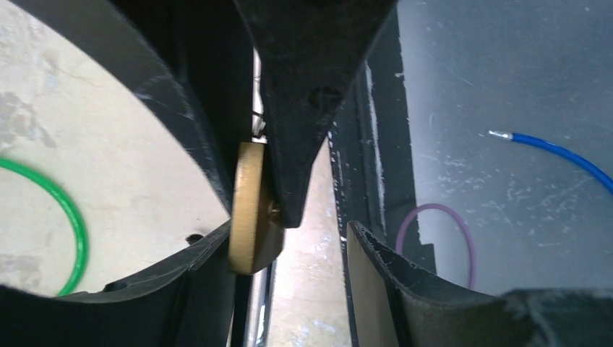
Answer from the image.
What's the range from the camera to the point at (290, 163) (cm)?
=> I'd estimate 9.3 centimeters.
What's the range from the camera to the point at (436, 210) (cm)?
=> I'd estimate 42.8 centimeters.
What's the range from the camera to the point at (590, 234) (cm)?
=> I'd estimate 43.8 centimeters.
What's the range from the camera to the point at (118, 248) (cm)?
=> I'd estimate 41.6 centimeters.
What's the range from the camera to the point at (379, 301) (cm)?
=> I'd estimate 8.4 centimeters.
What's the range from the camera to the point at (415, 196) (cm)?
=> I'd estimate 42.6 centimeters.
